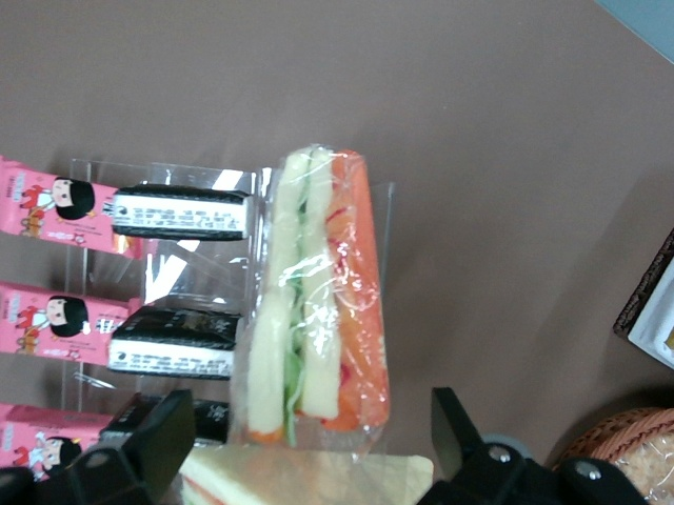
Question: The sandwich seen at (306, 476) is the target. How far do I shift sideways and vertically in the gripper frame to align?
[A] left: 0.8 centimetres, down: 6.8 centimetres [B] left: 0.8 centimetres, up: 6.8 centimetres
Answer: A

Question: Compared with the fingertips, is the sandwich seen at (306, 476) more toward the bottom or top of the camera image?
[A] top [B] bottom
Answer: B

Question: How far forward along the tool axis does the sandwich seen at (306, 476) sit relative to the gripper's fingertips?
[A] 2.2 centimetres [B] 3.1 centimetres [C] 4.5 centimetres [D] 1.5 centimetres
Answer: C

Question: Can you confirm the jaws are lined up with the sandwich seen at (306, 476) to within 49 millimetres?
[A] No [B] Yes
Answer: A

